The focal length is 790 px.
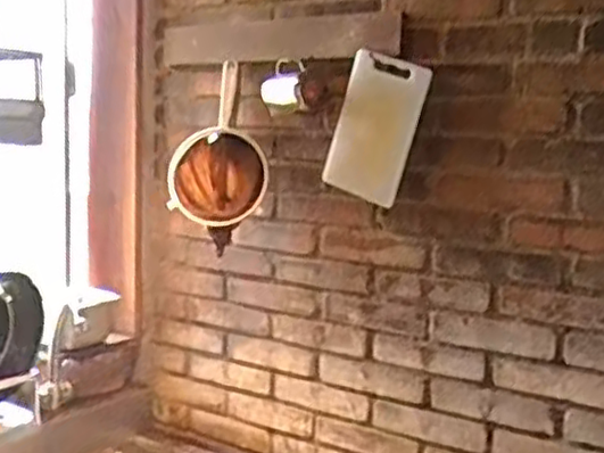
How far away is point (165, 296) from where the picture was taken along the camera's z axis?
5.935ft

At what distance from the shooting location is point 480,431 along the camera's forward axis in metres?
1.348

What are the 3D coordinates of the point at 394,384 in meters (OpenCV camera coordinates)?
(0.168, 0.287, 1.432)

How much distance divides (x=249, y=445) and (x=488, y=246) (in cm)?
69.0

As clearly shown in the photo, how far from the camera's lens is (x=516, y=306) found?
1.322 metres

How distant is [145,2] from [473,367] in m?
1.059

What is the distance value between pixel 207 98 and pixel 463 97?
0.562 meters

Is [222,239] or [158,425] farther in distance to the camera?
[158,425]

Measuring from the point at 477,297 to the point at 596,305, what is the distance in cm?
19.4

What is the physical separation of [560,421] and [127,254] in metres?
0.990

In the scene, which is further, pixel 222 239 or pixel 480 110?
pixel 222 239

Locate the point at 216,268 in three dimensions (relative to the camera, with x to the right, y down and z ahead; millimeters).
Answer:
(-184, 89, 1702)

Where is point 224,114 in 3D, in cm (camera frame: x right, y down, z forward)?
(-15.5, -22.4, 158.1)

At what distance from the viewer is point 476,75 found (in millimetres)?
1344

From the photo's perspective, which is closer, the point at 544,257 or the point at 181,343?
the point at 544,257

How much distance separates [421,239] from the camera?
1366 mm

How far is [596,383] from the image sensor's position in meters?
1.212

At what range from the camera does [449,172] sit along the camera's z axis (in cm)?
137.8

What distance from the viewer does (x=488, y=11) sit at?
50.84 inches

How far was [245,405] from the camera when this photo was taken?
1.686 metres

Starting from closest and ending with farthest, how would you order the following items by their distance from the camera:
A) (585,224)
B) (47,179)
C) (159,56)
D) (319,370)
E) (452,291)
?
(585,224), (452,291), (319,370), (159,56), (47,179)

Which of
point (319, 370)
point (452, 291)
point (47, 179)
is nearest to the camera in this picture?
point (452, 291)

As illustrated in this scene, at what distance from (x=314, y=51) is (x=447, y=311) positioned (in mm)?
536
